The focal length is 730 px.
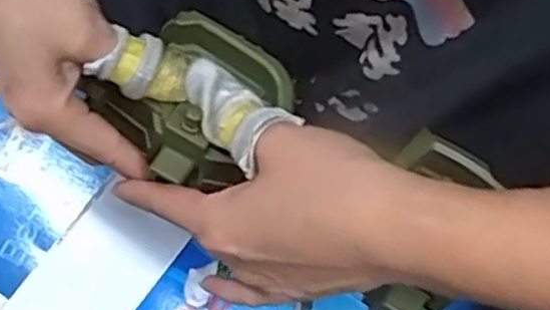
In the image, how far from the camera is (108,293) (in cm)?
45.7

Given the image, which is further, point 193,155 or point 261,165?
point 193,155

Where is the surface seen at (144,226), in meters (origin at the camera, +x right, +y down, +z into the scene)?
(-0.086, 0.047, 0.470)

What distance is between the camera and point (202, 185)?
1.071 feet

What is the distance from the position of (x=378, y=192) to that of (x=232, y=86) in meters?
0.086

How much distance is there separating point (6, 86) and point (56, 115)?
0.023 meters

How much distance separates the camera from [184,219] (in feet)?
0.955

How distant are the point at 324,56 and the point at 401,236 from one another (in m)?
0.089

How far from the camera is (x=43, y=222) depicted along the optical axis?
0.470m

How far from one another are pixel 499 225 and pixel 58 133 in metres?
0.177

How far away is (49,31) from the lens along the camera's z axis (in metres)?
0.279

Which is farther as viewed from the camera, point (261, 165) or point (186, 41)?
point (186, 41)

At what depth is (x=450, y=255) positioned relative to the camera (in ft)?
0.788

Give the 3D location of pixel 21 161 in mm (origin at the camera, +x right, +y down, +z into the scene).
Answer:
(-173, 4, 480)

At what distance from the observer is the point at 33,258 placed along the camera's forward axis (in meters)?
0.462

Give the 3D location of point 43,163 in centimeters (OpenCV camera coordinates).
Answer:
(-15.8, 0.5, 48.2)

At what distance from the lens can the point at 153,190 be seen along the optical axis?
315mm

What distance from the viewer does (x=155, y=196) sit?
311mm

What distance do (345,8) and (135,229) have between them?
0.828 ft

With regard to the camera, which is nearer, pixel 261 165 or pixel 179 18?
pixel 261 165

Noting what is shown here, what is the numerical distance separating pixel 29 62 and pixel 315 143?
116mm
